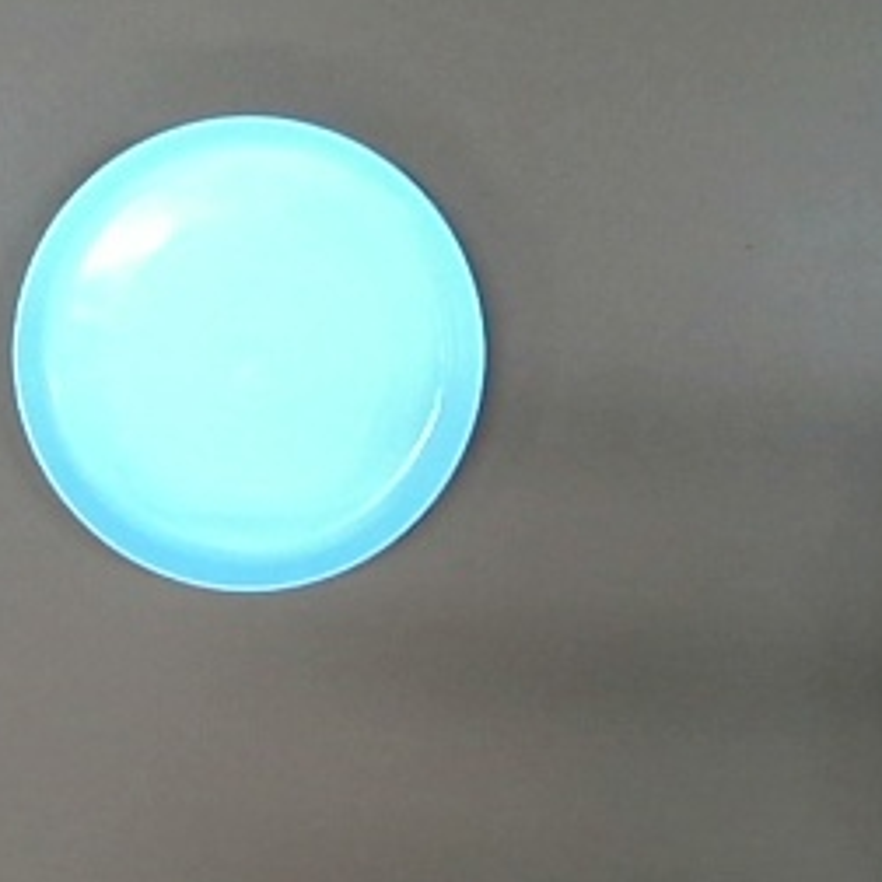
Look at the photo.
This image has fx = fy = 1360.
To fit around the blue plate located at 246,313, the fingers should spread 185 millimeters.
From where the picture was taken, the blue plate located at 246,313 is about 544 millimeters away.
